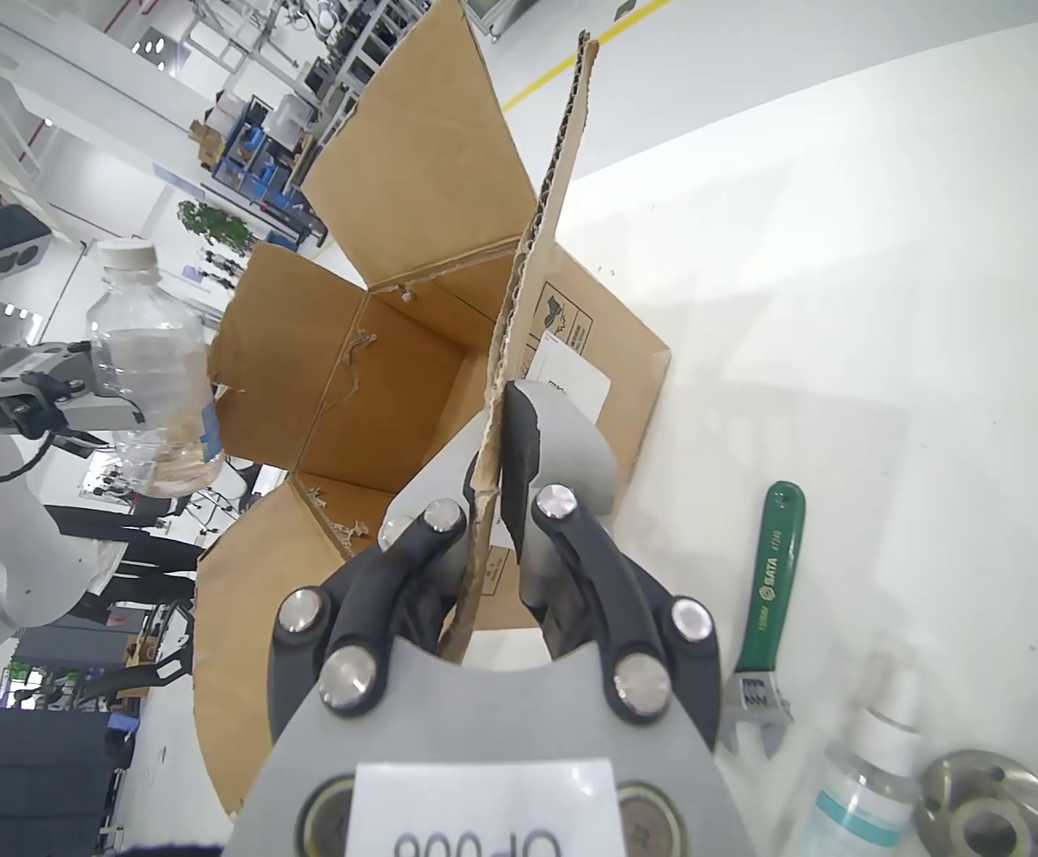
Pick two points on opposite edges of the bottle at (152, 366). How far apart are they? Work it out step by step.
Physical size ≈ 6.8 cm
Opposite edges: (97, 376), (205, 358)
Size in pixels = √((205 - 97)² + (376 - 358)²) = 109 px
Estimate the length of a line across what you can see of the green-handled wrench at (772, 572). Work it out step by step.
Physical size ≈ 13.6 cm
Opposite edges: (756, 722), (782, 481)
Size in pixels = √((782 - 756)² + (722 - 481)²) = 242 px
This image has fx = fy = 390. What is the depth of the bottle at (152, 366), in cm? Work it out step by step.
Distance from the camera = focal length × physical size / size in pixels = 390 × 6.8 / 109 = 24.3 cm
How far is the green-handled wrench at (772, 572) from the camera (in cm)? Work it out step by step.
Distance from the camera = focal length × physical size / size in pixels = 390 × 13.6 / 242 = 21.9 cm
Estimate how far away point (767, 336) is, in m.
0.265
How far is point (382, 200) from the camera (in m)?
0.306
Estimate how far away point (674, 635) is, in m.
0.067
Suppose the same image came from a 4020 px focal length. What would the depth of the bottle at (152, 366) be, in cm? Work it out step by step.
Distance from the camera = focal length × physical size / size in pixels = 4020 × 6.8 / 109 = 250.8 cm
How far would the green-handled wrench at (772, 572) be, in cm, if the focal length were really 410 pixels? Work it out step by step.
Distance from the camera = focal length × physical size / size in pixels = 410 × 13.6 / 242 = 23.0 cm
